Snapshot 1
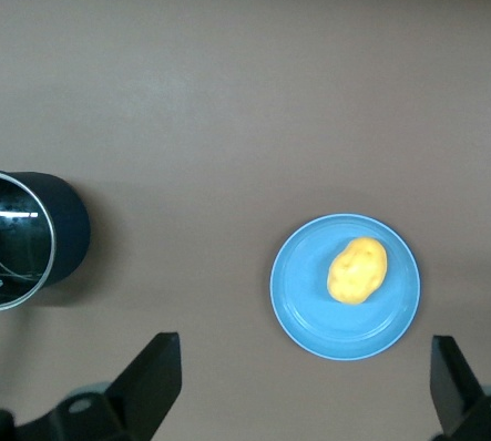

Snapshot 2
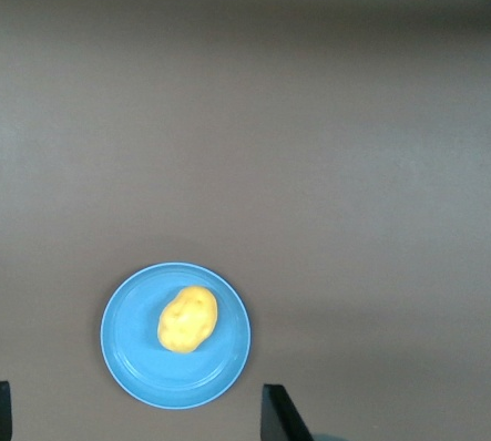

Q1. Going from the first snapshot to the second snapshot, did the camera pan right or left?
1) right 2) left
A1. 1

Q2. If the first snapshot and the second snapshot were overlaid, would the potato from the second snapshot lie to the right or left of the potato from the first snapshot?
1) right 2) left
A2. 2

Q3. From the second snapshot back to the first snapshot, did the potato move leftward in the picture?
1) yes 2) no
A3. 2

